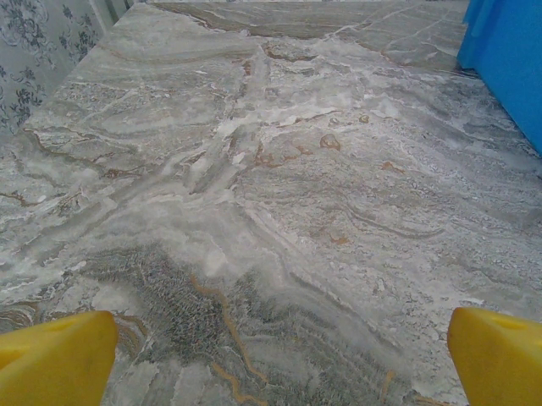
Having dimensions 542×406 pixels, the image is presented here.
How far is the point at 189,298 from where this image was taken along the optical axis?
0.526ft

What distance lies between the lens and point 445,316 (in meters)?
0.15

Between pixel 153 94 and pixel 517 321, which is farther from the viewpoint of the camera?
pixel 153 94

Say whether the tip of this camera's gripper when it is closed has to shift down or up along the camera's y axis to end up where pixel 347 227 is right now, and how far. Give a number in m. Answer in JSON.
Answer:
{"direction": "up", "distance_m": 0.022}

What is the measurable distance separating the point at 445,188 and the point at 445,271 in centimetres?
5.5

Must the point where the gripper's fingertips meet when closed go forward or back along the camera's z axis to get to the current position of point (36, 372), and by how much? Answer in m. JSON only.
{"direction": "back", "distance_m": 0.027}

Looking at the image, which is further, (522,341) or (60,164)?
(60,164)

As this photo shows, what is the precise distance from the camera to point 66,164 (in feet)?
0.73

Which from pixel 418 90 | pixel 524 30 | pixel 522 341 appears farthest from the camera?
pixel 418 90

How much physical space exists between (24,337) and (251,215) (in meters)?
0.12

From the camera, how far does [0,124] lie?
29.6cm

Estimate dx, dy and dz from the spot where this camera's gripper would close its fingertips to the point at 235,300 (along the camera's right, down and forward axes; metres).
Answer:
(-0.020, 0.011, 0.065)

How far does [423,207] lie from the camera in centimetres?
18.4

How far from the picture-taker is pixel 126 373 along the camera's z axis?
14.1 centimetres

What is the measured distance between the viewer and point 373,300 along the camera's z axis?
0.505ft

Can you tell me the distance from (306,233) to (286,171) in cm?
4.7

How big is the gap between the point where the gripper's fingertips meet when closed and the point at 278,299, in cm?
6.5

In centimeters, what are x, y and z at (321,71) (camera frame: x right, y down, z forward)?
(3.8, -10.9, 27.2)

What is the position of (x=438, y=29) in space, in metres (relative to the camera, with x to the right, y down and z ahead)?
(0.151, -0.162, 0.304)

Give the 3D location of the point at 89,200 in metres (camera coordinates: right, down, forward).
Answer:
(-0.114, -0.002, 0.202)

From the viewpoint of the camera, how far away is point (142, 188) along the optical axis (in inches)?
8.10

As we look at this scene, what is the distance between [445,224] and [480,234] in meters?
0.02

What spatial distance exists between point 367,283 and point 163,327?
9.8cm

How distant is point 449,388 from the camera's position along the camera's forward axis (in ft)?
0.43

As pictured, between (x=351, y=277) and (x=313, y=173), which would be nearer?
(x=351, y=277)

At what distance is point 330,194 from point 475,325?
120 millimetres

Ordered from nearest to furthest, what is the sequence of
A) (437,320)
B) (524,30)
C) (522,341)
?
(522,341) < (437,320) < (524,30)
